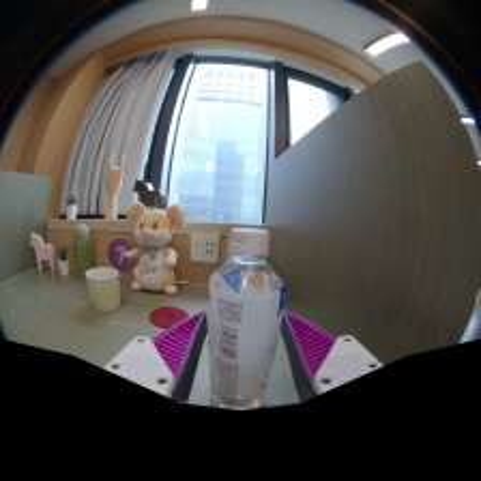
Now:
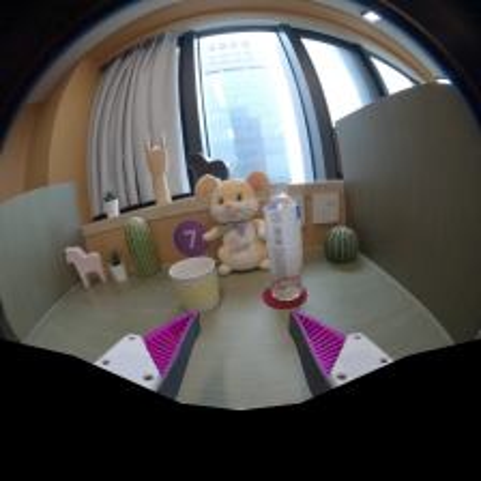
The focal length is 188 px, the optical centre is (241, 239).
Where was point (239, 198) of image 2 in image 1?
[154, 227]
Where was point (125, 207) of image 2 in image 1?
[84, 213]
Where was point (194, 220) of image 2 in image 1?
[125, 239]
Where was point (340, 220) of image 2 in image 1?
hidden
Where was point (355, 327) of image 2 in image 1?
hidden
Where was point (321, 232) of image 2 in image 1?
hidden
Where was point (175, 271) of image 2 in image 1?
[90, 273]
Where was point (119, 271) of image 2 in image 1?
[64, 266]
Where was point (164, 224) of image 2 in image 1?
[103, 236]
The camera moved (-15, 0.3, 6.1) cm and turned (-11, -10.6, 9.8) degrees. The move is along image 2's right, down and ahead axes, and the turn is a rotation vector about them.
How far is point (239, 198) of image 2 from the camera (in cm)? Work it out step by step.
In image 1: (154, 227)
Lens distortion: too large to triangulate
Estimated depth ≈ 44.1 cm
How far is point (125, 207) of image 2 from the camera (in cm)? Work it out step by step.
In image 1: (84, 213)
Lens distortion: too large to triangulate
Estimated depth ≈ 80.8 cm
